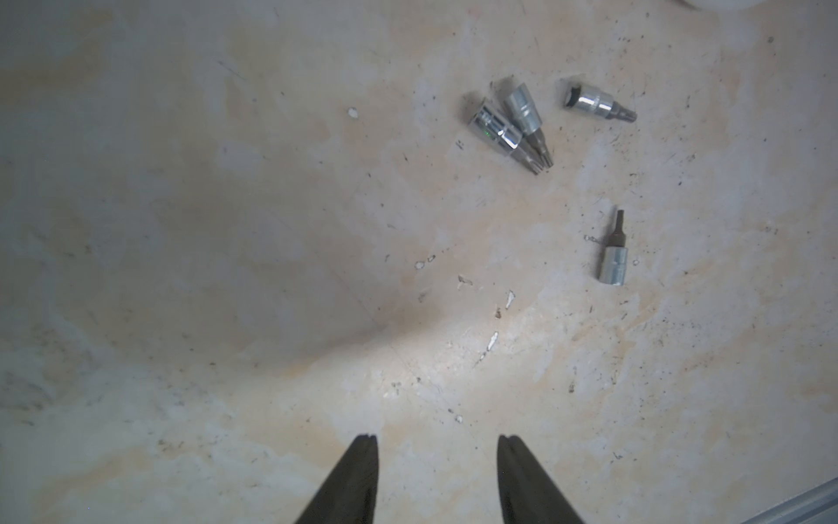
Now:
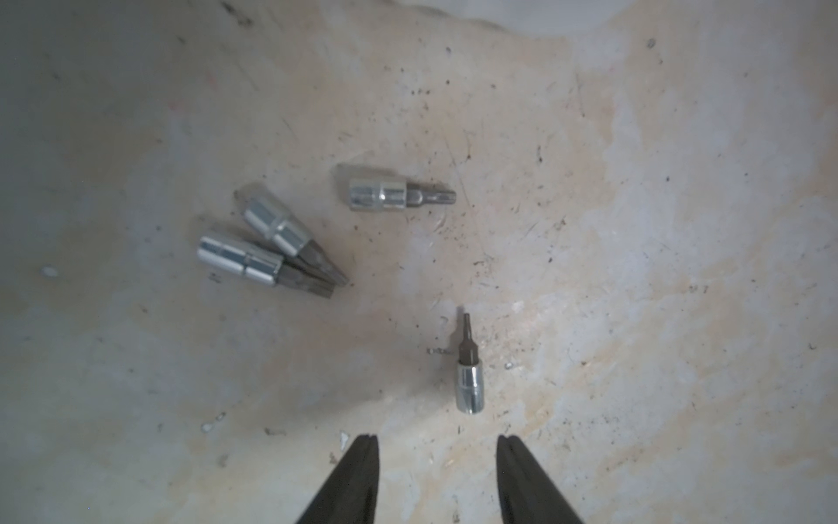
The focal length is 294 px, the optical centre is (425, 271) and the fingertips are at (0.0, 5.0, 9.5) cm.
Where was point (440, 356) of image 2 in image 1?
[591, 243]
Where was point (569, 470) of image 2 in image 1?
[659, 364]
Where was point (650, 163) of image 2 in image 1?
[756, 126]
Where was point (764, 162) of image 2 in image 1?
[828, 142]
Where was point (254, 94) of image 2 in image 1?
[522, 15]
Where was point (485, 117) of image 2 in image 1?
[659, 66]
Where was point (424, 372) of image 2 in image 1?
[577, 254]
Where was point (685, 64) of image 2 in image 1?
[788, 59]
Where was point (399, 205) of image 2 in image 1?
[603, 114]
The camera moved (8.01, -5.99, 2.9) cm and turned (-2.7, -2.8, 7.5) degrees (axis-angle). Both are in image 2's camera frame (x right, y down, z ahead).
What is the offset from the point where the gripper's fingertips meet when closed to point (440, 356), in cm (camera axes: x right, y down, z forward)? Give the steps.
Same point in image 1: (591, 243)
Lens distortion: small
Without the rotation = (591, 243) rotated by (2.7, 2.8, -7.5) degrees = (606, 205)
Disparity in x = 606 − 440 = 166 px
Pixels from centre = 606 − 425 = 181 px
Depth = (focal length × move right − pixels from centre × move ahead) / disparity = (294 × 8.01 − 181 × 2.9) / 166 = (2354.94 − 524.9) / 166 = 1830.04 / 166 = 11.0 cm
Right of the camera ≈ 0.6 cm
Down from the camera ≈ 3.0 cm
From the fingertips = (right, down, depth) − fingertips = (0.6, 3.0, 11.0) − (0.0, 5.0, 9.5) = (0.6, -2.0, 1.5) cm
Between the fingers? no
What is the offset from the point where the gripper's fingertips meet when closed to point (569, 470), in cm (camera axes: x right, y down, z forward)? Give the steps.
Same point in image 1: (659, 364)
Lens distortion: small
Without the rotation = (659, 364) rotated by (2.7, 2.8, -7.5) degrees = (690, 320)
Disparity in y = 320 − 470 = -150 px
Pixels from centre = 320 − 271 = 49 px
Depth = (focal length × move down − pixels from centre × move ahead) / disparity = (294 × (-5.99) − 49 × 2.9) / (-150) = (-1761.06 − 142.1) / (-150) = -1903.16 / (-150) = 12.7 cm
Right of the camera ≈ 6.3 cm
Down from the camera ≈ 8.1 cm
From the fingertips = (right, down, depth) − fingertips = (6.3, 8.1, 12.7) − (0.0, 5.0, 9.5) = (6.3, 3.1, 3.2) cm
Between the fingers? no
